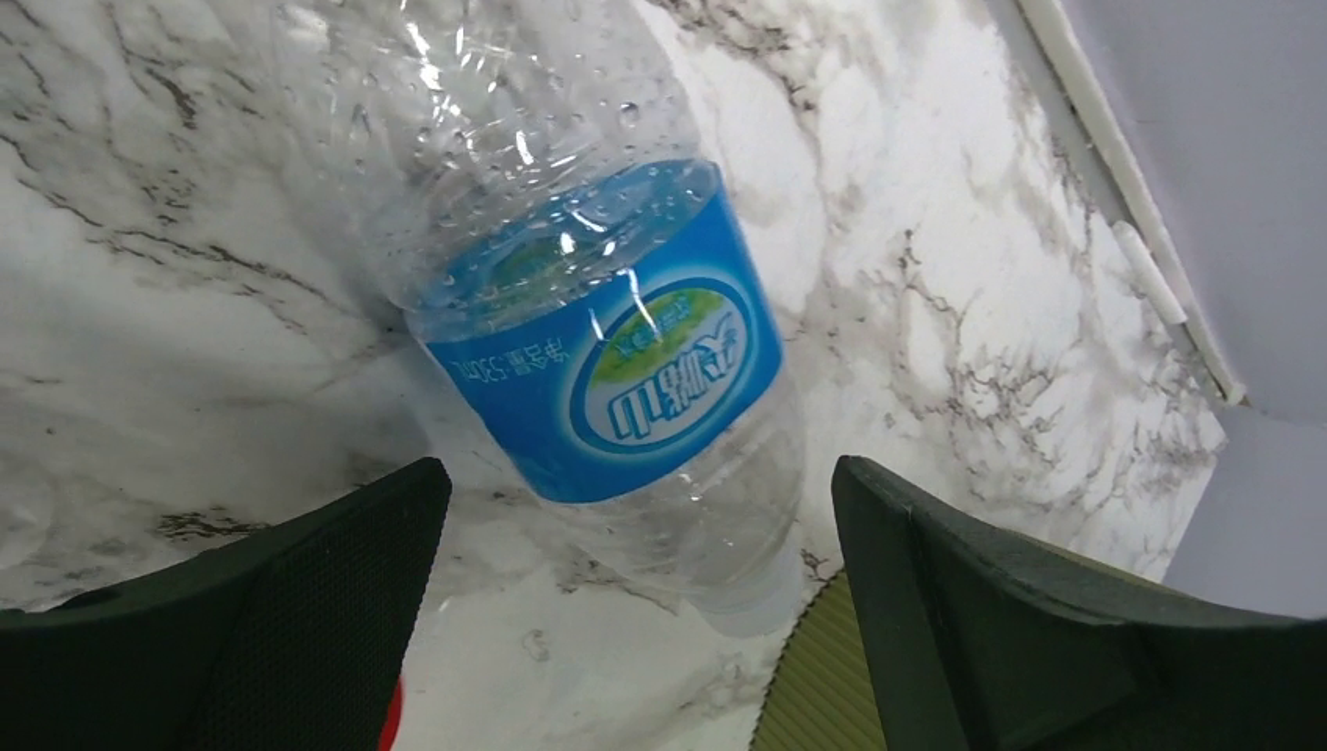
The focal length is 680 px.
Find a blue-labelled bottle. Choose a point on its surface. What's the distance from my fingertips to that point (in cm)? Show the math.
Where the fingertips would meet: at (636, 468), depth ≈ 14.9 cm
Blue-labelled bottle: at (623, 319), depth ≈ 10.6 cm
Ahead = object depth - fingertip depth = 10.6 - 14.9 = -4.3 cm
Right of the fingertips ≈ 0.0 cm
Down from the fingertips ≈ -2.9 cm
Distance = sqrt(ahead^2 + right^2 + down^2) = sqrt((-4.3)^2 + 0.0^2 + (-2.9)^2) = 5.2 cm
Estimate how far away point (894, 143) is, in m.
0.221
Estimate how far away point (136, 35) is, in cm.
11.1
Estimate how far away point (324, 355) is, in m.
0.140
